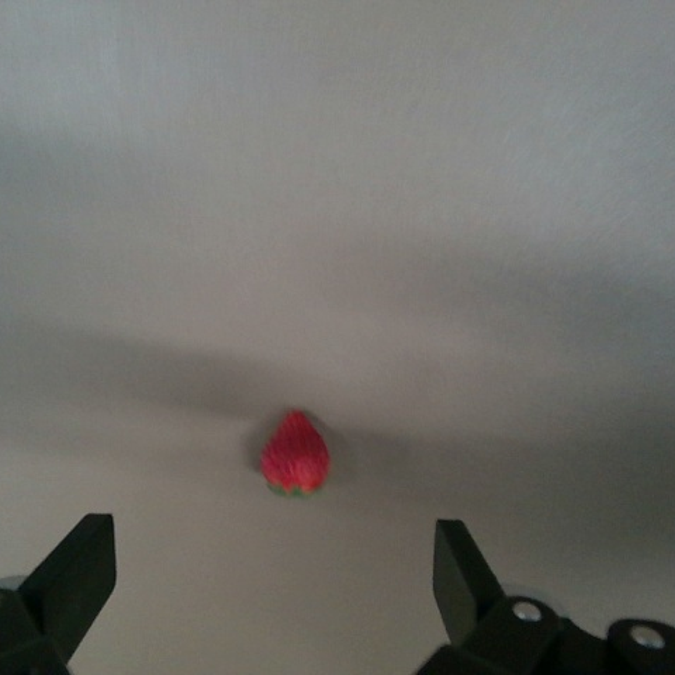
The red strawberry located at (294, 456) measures 3.1 centimetres across.
